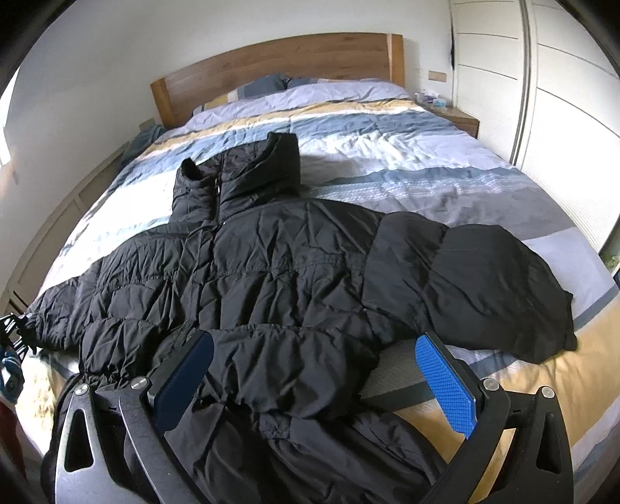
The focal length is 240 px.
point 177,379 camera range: 69 mm.
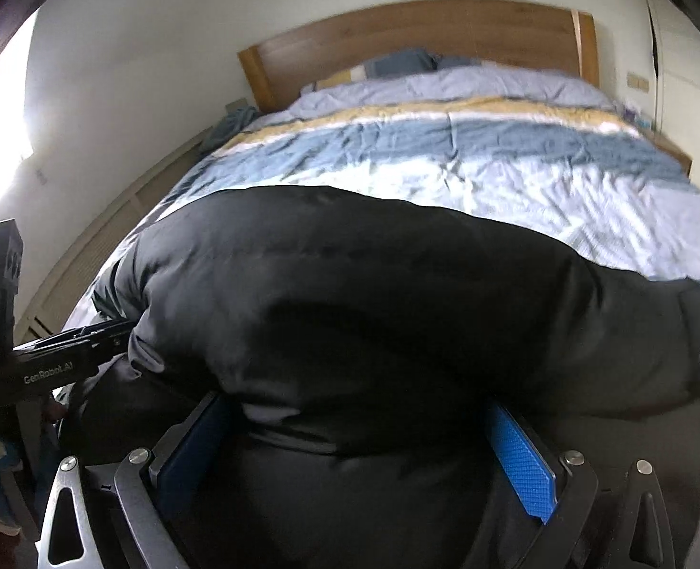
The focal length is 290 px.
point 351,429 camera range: 97 mm.
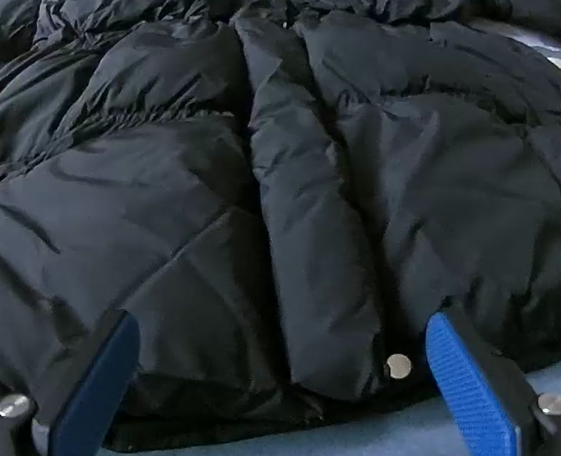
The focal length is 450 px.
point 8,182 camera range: 238 mm.
